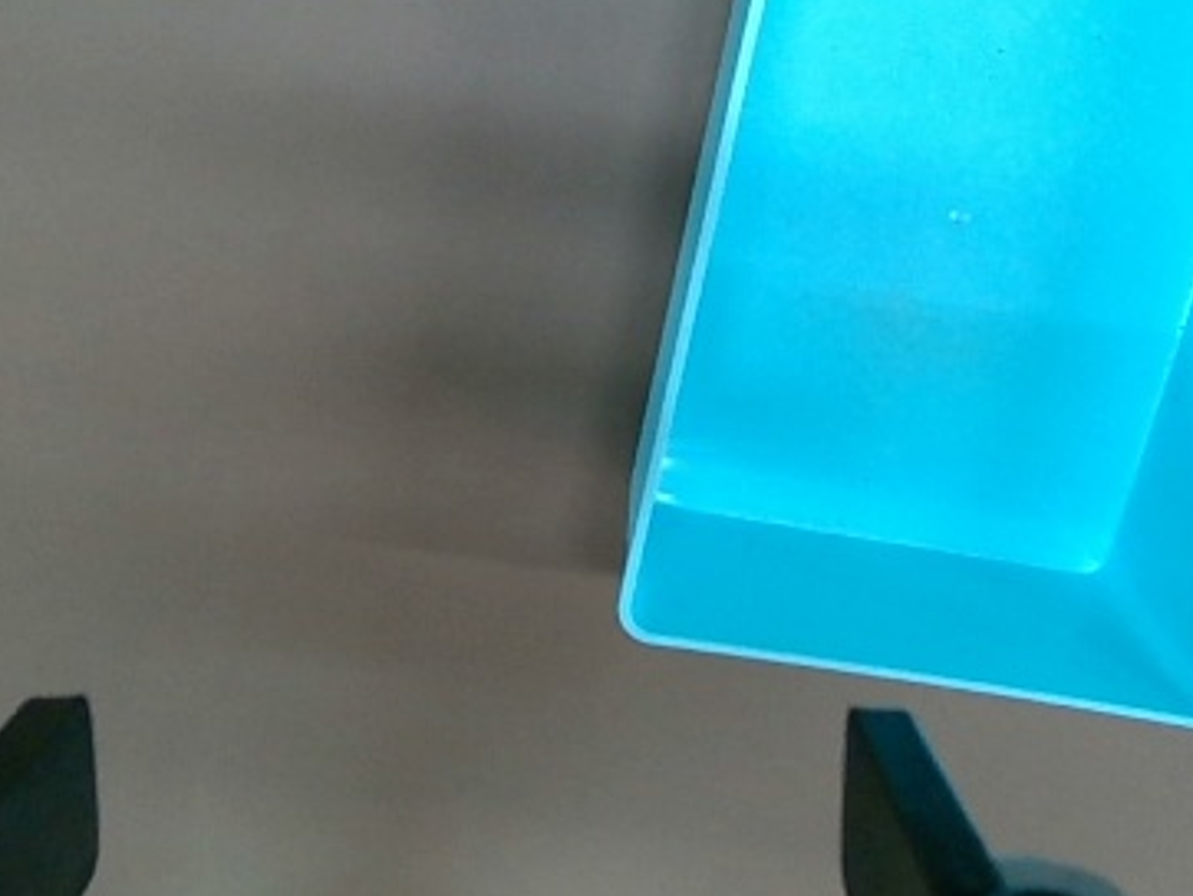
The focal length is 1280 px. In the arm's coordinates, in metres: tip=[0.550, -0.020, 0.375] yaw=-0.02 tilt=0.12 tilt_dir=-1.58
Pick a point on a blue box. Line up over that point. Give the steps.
Blue box: at (1095, 74)
Where the gripper would land: (527, 205)
Gap right in the image ≈ 0.230 m
Gap up in the image ≈ 0.052 m
Image right, in the arm's axes = (cos(yaw), sin(yaw)) = (cos(-0.02), sin(-0.02)) = (1.000, -0.020)
Image up, in the arm's axes = (-sin(yaw), cos(yaw)) = (0.020, 1.000)
Move = gap right × image right + gap up × image up = 0.230 × (1.000, -0.020) + 0.052 × (0.020, 1.000) = (0.231, 0.047) m
New position = tip + move = (0.550, -0.020) + (0.231, 0.047) = (0.781, 0.027) m
Length of the move = √(0.231² + 0.047²) = 0.236 m
Lined up already (within 0.02 m)? 0.236 ≥ 0.02, so no
